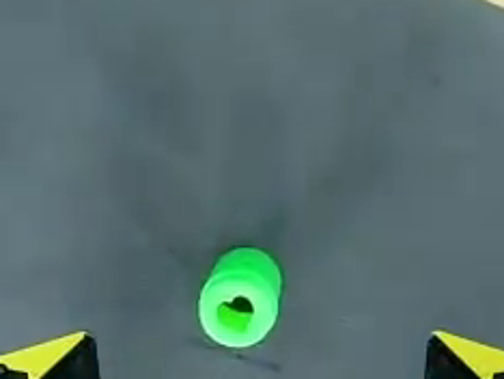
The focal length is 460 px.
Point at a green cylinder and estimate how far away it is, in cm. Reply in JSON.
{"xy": [240, 302], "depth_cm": 13.8}
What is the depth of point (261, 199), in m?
0.18
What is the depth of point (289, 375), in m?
0.18
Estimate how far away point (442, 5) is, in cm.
18.4
